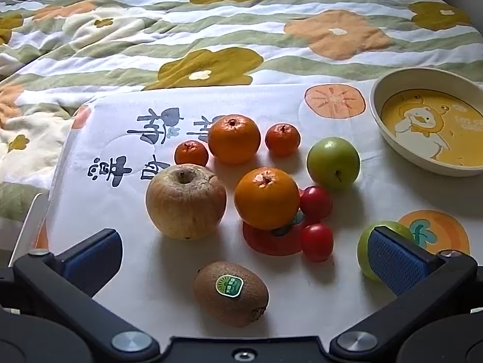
<question>If the image's left-right axis were kept as is, which side of the kiwi would the green apple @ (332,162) be on: left or right?</question>
<answer>right</answer>
<question>Would sliding the green apple a little rightward in the image bring it nearer to the kiwi?</question>
<answer>no</answer>
